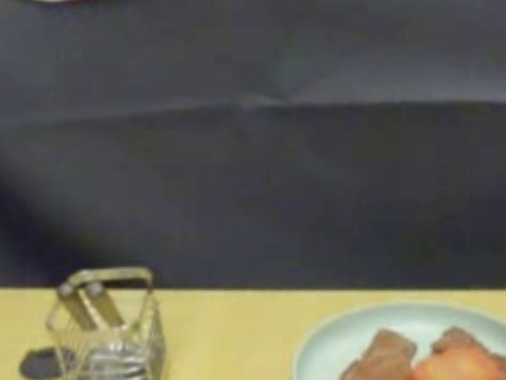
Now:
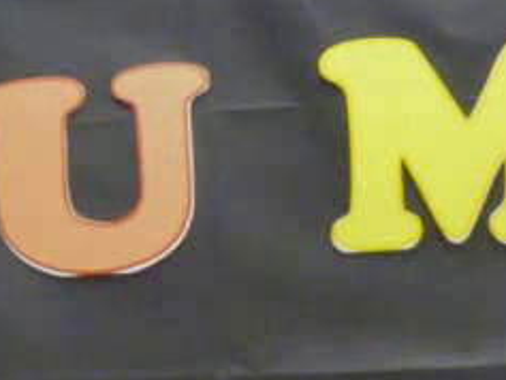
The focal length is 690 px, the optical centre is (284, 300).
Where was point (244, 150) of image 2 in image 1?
out of view
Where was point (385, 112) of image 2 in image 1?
out of view
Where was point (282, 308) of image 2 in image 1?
[318, 28]
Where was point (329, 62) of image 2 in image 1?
out of view
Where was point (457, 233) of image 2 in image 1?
out of view
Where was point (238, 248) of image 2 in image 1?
out of view
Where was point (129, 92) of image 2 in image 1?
out of view
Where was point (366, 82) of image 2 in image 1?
out of view
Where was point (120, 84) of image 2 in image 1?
out of view
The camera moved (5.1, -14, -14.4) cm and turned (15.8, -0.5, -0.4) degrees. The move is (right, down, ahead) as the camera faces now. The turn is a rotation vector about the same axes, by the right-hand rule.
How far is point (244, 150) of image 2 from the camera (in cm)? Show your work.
Same point in image 1: out of view, so can't triangulate
Depth ≈ 86.2 cm
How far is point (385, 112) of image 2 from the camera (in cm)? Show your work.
Same point in image 1: out of view, so can't triangulate
Depth ≈ 84.1 cm
